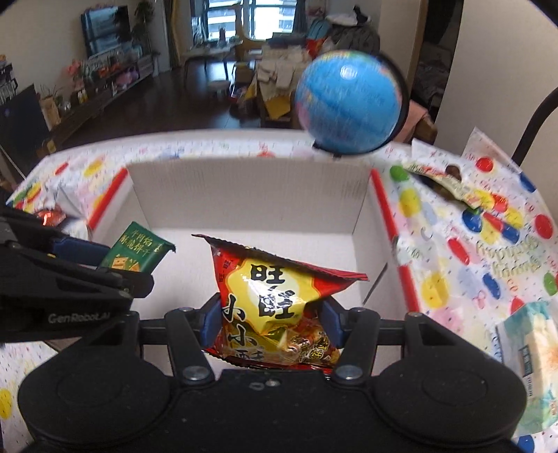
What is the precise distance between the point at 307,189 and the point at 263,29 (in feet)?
15.809

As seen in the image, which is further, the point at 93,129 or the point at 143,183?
the point at 93,129

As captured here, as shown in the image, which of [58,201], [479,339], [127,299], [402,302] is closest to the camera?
[127,299]

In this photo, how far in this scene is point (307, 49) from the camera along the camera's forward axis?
68.82 inches

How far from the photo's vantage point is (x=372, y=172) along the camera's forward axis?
0.250 m

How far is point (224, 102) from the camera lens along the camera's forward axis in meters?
2.453

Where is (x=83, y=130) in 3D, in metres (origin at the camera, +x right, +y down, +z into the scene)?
(-2.180, -1.232, 2.198)

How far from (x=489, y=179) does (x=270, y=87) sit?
1.656m

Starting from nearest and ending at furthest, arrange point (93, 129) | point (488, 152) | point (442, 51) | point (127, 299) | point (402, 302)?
1. point (127, 299)
2. point (402, 302)
3. point (488, 152)
4. point (93, 129)
5. point (442, 51)

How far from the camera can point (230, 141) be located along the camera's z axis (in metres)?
0.481

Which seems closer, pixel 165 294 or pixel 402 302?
pixel 402 302

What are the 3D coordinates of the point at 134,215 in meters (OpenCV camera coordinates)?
(-0.168, -0.027, 0.283)

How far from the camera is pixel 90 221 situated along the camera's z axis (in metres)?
0.202

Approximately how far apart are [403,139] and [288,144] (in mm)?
388

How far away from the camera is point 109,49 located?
2.411 meters

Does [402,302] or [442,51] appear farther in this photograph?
[442,51]

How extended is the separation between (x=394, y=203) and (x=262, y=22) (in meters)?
4.783

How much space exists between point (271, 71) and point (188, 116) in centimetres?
106.6

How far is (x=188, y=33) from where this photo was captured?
337.8cm

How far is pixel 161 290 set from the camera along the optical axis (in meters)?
0.274

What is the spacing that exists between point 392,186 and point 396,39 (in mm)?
1787

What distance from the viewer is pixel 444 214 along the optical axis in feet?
1.174

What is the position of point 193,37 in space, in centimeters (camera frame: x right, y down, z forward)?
(-143.2, -357.8, 347.1)
